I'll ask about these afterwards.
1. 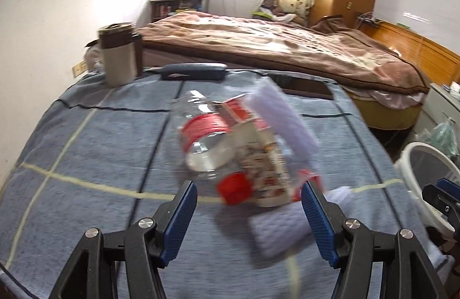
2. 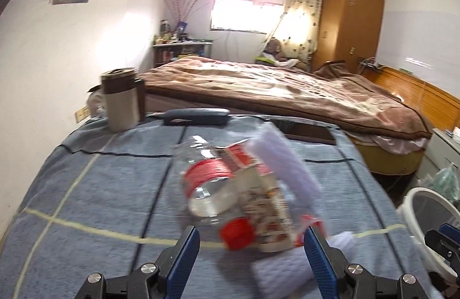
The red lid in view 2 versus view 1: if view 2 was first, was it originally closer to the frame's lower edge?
Yes.

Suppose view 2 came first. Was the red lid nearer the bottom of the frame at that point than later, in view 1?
Yes.

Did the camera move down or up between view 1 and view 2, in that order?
Up.

